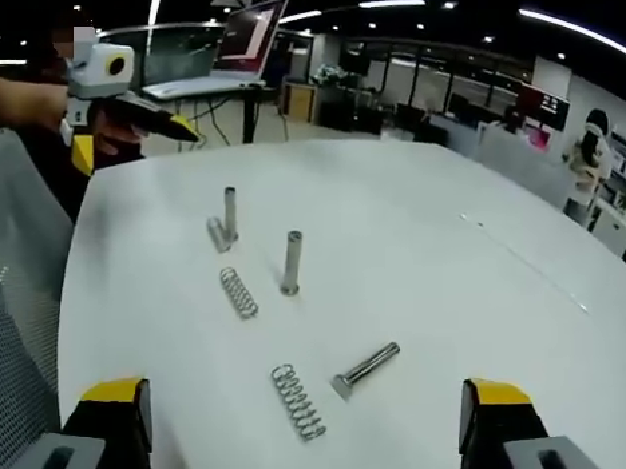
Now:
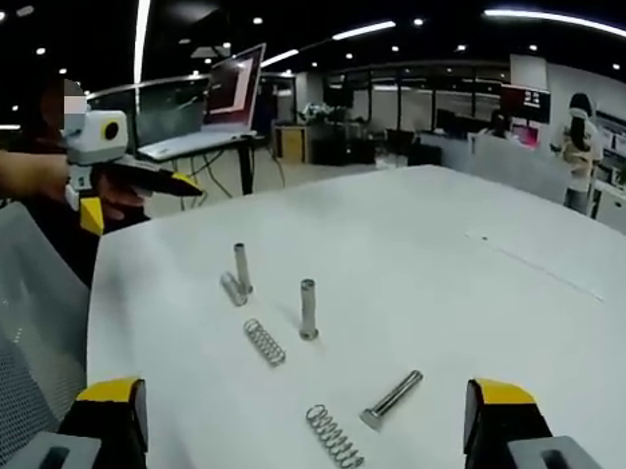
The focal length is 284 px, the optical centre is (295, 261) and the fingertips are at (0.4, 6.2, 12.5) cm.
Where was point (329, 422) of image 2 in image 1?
[295, 385]
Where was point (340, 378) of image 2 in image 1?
[314, 338]
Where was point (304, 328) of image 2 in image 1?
[285, 282]
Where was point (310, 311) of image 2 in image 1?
[294, 266]
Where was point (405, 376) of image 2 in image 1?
[381, 346]
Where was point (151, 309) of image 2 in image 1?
[133, 247]
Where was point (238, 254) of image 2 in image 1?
[228, 199]
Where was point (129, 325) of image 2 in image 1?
[108, 261]
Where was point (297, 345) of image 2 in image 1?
[275, 299]
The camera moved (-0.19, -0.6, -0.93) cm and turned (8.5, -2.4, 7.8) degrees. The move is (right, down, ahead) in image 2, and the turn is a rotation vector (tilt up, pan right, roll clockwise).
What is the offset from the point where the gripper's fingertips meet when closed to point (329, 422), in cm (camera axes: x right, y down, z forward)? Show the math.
Same point in image 1: (295, 385)
Lens distortion: too large to triangulate
Depth by eye ≈ 17.3 cm
Right of the camera ≈ 2.3 cm
Down from the camera ≈ 11.2 cm
Offset = (right, down, depth) - fingertips = (2.3, 11.2, 17.3) - (0.4, 6.2, 12.5) = (1.9, 5.0, 4.8) cm
Between the fingers? no
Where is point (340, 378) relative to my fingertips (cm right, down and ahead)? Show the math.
Same point in image 1: (314, 338)
Lens distortion: small
With the camera's turn undone = (314, 338) rotated by (-8.5, 2.4, -7.8) degrees = (341, 381)
Parallax in y = 381 - 378 = 3 px, too small to triangulate
Depth by eye ≈ 20.8 cm
Right of the camera ≈ 3.5 cm
Down from the camera ≈ 9.2 cm
Offset = (right, down, depth) - fingertips = (3.5, 9.2, 20.8) - (0.4, 6.2, 12.5) = (3.1, 3.0, 8.3) cm
Between the fingers? no
